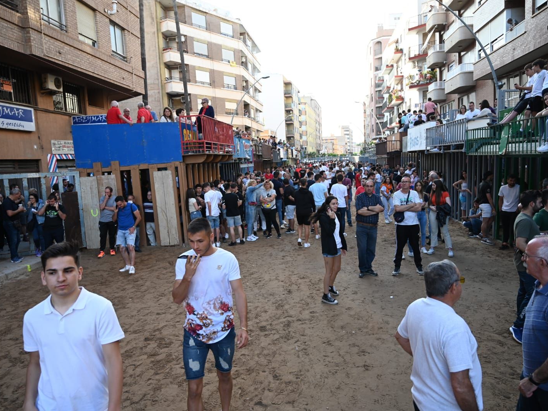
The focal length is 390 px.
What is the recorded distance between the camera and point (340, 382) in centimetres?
438

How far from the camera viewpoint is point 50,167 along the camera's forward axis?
1469 cm

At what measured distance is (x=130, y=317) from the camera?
6.73 meters

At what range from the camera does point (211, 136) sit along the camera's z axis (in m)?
14.1

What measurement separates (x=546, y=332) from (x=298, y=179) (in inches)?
602

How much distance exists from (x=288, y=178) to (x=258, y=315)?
394 inches

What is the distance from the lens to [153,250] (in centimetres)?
1192

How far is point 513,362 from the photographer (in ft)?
14.8

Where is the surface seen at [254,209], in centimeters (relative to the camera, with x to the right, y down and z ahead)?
(-65, 15, 1324)

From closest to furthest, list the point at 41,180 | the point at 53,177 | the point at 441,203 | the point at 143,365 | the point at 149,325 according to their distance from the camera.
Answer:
the point at 143,365 → the point at 149,325 → the point at 441,203 → the point at 41,180 → the point at 53,177

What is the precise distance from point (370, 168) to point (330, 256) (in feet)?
60.9

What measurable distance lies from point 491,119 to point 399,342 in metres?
11.2

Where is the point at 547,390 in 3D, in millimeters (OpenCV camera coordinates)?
(1830, 1236, 2543)

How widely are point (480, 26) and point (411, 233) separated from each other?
19.0 metres

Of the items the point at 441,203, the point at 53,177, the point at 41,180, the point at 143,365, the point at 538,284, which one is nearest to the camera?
the point at 538,284

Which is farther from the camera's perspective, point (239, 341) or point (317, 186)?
point (317, 186)

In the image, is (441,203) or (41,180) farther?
(41,180)

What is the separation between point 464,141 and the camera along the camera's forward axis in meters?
12.9

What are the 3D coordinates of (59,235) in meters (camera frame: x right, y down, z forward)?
(-5.59, 0.79, 10.31)

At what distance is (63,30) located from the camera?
46.2ft

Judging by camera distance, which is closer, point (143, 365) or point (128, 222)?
point (143, 365)

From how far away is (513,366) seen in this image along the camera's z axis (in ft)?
14.5

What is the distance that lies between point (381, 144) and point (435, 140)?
2034 centimetres
